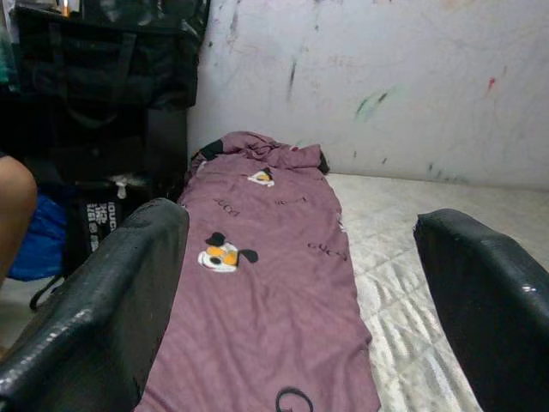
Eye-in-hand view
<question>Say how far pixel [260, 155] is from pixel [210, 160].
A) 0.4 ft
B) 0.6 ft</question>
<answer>B)</answer>
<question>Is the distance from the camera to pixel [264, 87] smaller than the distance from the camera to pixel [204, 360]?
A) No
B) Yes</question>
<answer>A)</answer>
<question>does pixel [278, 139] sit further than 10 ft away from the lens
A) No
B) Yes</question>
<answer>A)</answer>
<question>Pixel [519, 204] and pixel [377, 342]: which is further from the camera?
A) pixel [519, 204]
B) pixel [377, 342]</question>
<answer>A)</answer>
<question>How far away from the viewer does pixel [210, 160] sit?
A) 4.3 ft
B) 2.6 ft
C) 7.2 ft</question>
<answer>A)</answer>
